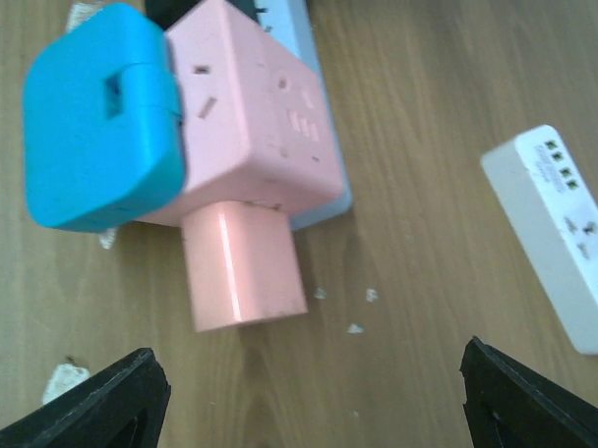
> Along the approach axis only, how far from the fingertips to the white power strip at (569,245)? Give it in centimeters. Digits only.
14.7
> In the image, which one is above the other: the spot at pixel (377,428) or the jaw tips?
the jaw tips
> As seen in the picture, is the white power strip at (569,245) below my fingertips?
no
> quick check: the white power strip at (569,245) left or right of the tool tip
right
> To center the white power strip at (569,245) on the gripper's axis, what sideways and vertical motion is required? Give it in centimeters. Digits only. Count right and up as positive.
16.6, -4.2
